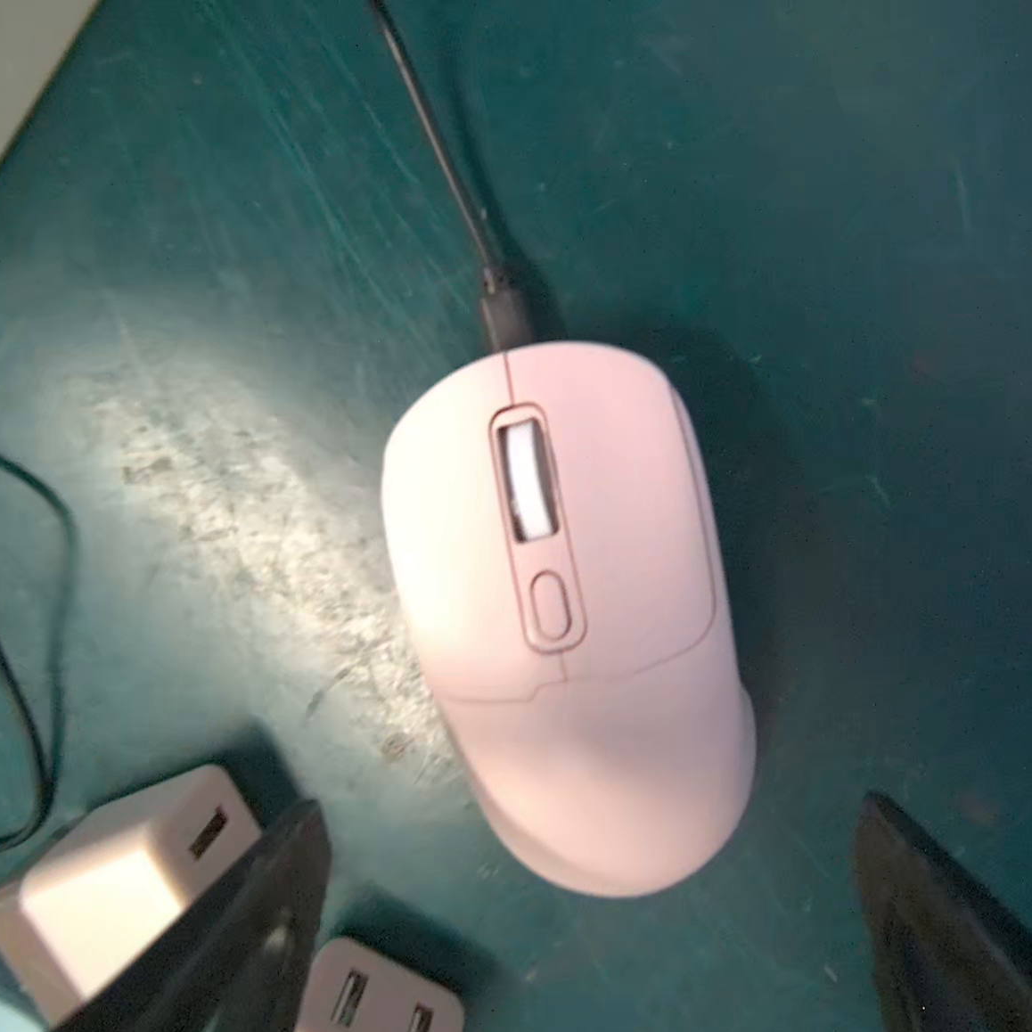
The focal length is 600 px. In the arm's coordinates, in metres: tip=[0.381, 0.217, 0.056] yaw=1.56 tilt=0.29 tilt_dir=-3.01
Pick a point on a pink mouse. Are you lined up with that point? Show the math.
Pink mouse: pixel (564, 610)
Going straight down, the gripper lands at: (608, 817)
Error right in the image ≈ -0.007 m
Error up in the image ≈ 0.035 m
Image right, in the arm's axes = (cos(yaw), sin(yaw)) = (cos(1.56), sin(1.56)) = (0.011, 1.000)
Image up, in the arm's axes = (-sin(yaw), cos(yaw)) = (-1.000, 0.011)
Move = error right × image right + error up × image up = -0.007 × (0.011, 1.000) + 0.035 × (-1.000, 0.011) = (-0.035, -0.007) m
Target = tip + move = (0.381, 0.217) + (-0.035, -0.007) = (0.346, 0.210) m
Distance to move = √((-0.035)² + (-0.007)²) = 0.036 m
Lined up (within 0.02 m)? 0.036 ≥ 0.02, so no
